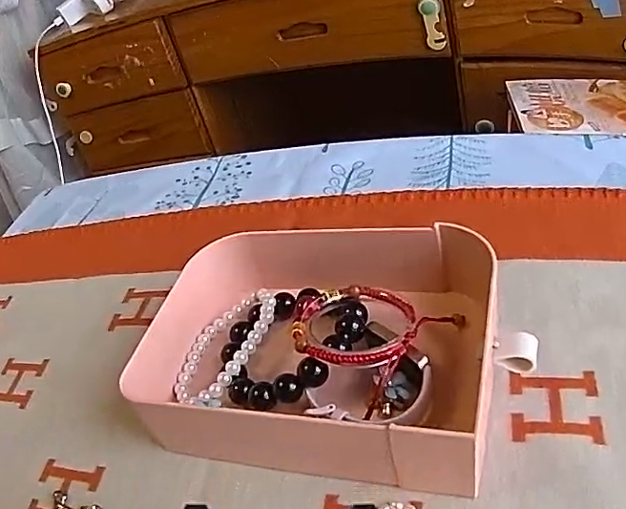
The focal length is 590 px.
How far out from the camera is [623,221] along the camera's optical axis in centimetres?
35.2

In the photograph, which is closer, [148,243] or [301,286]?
[301,286]

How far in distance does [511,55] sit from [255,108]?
570 mm

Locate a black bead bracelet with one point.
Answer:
(267,391)

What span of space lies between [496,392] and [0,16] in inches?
52.84

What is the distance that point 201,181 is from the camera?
52.7 cm

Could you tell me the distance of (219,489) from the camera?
0.877 ft

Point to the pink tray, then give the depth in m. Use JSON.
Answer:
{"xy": [277, 453], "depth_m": 0.258}

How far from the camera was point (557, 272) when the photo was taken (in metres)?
0.330

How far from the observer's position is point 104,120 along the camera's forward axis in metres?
1.179

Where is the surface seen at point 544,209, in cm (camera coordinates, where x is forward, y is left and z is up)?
(37.8, -15.7, 3.5)

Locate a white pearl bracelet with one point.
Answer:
[219, 343]

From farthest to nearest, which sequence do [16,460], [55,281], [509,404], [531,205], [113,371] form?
[55,281] → [531,205] → [113,371] → [16,460] → [509,404]

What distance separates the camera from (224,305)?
0.363m

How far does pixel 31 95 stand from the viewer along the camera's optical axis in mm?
1222

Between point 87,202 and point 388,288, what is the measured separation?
357 mm

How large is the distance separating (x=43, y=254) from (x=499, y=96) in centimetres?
75.8

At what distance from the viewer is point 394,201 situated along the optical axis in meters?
0.422

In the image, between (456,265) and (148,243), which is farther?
(148,243)

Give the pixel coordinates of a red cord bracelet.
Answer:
(358, 338)

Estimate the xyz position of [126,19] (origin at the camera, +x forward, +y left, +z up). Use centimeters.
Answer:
(101.3, 34.0, 46.1)
